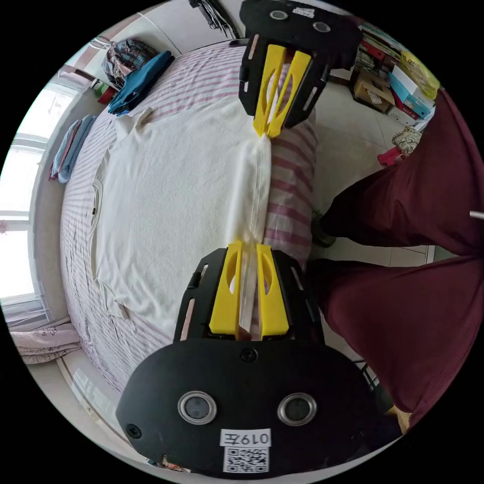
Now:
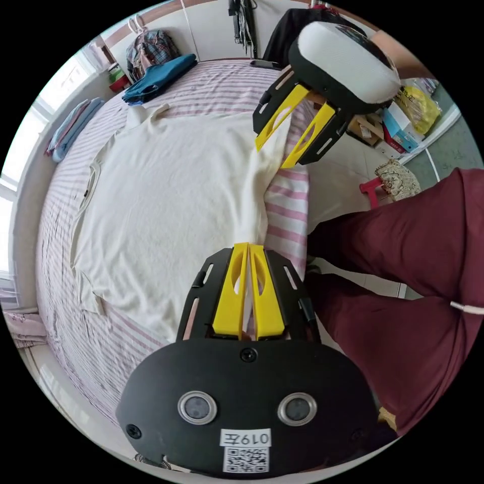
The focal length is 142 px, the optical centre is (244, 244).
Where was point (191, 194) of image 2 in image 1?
[183, 201]
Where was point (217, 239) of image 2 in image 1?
[213, 246]
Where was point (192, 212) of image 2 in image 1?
[186, 219]
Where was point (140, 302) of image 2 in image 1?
[155, 308]
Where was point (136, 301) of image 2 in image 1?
[151, 307]
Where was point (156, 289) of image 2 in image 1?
[166, 296]
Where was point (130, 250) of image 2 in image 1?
[139, 262]
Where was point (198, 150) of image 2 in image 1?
[184, 150]
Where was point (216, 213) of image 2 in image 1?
[208, 218]
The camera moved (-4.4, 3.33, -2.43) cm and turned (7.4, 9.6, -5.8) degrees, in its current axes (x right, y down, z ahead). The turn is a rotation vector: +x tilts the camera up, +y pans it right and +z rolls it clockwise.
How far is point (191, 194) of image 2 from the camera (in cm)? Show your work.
Match in image 1: (183, 201)
Lens distortion: small
Without the rotation = (183, 201) rotated by (-7.4, -9.6, 5.8) degrees = (159, 210)
Parallax in x = 159 - 191 = -32 px
Pixels from centre = 159 - 244 = -85 px
Depth = (focal length · move right - pixels from centre · move ahead) / parallax = (142 · (-4.4) - (-85) · (-2.43)) / (-32) = (-624.8 - 206.55) / (-32) = -831.35 / (-32) = 26.0 cm
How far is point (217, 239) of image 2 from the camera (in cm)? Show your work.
Match in image 1: (213, 246)
Lens distortion: small
Without the rotation = (213, 246) rotated by (-7.4, -9.6, 5.8) degrees = (185, 260)
Parallax in x = 185 - 217 = -32 px
Pixels from centre = 185 - 244 = -59 px
Depth = (focal length · move right - pixels from centre · move ahead) / parallax = (142 · (-4.4) - (-59) · (-2.43)) / (-32) = (-624.8 - 143.37) / (-32) = -768.17 / (-32) = 24.0 cm
